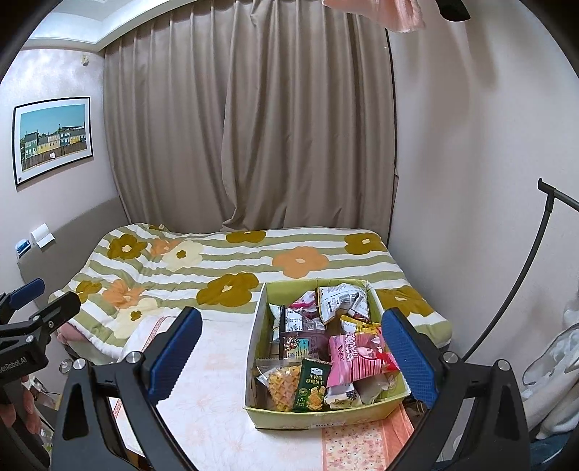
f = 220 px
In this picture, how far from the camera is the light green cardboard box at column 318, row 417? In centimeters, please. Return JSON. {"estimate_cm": 24.6}
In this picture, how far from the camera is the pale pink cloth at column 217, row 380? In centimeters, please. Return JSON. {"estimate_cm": 37.6}
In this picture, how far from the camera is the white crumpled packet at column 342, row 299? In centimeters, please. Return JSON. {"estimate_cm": 40.9}
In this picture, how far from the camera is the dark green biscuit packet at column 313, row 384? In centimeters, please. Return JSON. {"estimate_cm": 30.3}
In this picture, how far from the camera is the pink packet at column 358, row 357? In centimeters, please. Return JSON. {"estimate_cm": 31.3}
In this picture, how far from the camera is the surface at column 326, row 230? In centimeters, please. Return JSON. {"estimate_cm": 139.7}
